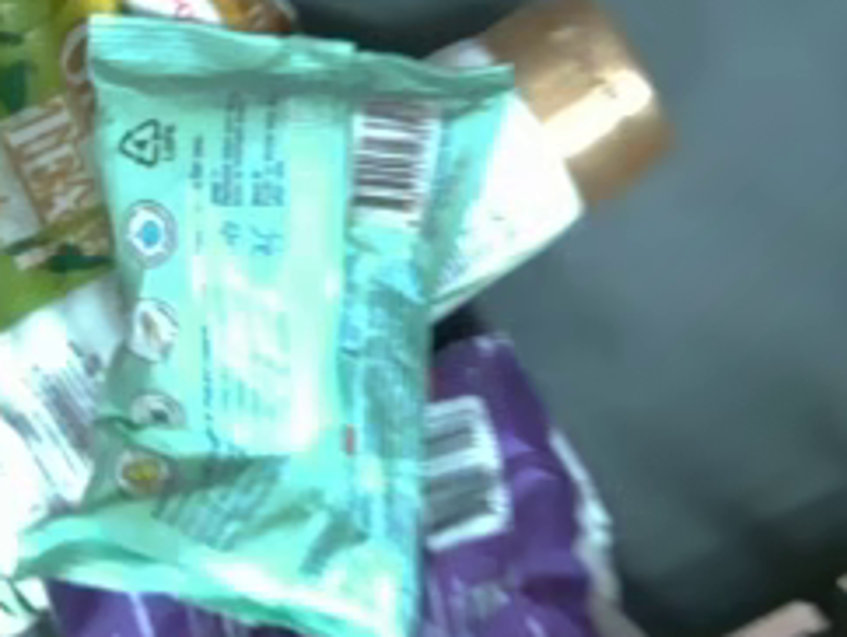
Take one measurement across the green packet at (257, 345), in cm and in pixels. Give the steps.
Real size ~ 11.4 cm
Endpoints: (217, 609), (304, 39)
Size in the image = sqrt((304 - 217)**2 + (609 - 39)**2) = 577 px
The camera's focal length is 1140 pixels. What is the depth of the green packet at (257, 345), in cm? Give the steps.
Depth = focal length * real size / size in the image = 1140 * 11.4 / 577 = 22.5 cm
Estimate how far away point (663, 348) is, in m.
0.300
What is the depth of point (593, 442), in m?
0.301
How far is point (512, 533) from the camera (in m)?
0.231
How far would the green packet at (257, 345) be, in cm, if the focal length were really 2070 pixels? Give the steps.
Depth = focal length * real size / size in the image = 2070 * 11.4 / 577 = 40.9 cm
